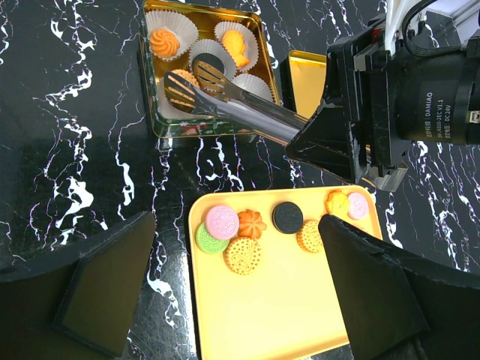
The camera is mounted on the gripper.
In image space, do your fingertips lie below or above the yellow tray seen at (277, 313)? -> In the photo, the fingertips are above the yellow tray seen at (277, 313).
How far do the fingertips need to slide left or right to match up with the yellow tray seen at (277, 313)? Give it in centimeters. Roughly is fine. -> Should be 5 cm to the right.
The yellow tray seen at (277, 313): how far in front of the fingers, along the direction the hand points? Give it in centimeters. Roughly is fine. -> Close to 4 cm.
